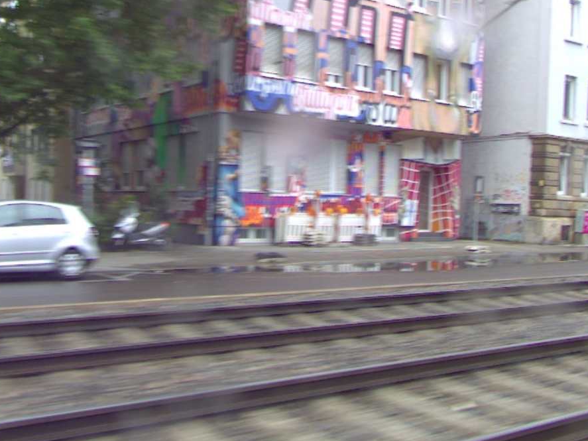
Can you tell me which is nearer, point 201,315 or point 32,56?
point 201,315

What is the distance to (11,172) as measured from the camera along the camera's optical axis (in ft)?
129

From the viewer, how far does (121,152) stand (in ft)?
90.9

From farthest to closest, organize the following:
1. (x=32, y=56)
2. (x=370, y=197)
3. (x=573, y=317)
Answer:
(x=370, y=197) > (x=32, y=56) > (x=573, y=317)

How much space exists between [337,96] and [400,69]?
11.7 feet

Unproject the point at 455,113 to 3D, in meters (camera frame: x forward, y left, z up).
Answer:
(28.33, -6.46, 4.23)

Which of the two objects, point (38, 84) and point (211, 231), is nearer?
point (38, 84)

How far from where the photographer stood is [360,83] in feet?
81.9

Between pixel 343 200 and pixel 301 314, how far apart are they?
56.1ft

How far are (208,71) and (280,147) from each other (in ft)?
12.5

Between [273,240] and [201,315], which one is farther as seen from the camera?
[273,240]

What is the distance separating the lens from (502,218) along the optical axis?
103ft

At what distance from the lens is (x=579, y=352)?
24.6ft

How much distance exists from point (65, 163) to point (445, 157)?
63.8ft

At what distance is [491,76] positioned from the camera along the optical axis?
31943mm

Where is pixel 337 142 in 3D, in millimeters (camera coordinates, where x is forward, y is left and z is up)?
(25714, -1552, 2896)

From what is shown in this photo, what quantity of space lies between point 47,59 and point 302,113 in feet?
32.1

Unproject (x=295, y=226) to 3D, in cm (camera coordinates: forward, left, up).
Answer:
(2357, 2, -20)

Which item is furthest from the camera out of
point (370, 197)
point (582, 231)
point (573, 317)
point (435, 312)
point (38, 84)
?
point (582, 231)

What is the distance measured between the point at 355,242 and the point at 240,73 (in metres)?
6.99

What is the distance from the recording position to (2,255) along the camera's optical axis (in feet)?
38.5

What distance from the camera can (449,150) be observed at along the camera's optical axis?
2986cm

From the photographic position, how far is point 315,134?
24959mm
